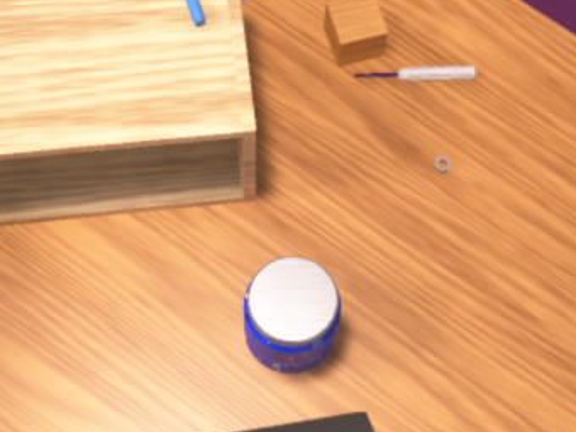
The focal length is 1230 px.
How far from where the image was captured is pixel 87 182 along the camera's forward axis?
110.5 cm

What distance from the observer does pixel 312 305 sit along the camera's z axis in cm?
98.1

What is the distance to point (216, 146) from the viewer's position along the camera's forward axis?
112.1 centimetres

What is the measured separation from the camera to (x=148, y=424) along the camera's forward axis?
1040 millimetres

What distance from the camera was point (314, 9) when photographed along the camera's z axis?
1.187 meters

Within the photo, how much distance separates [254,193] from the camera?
109.8cm

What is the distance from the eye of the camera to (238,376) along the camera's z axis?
3.466 ft
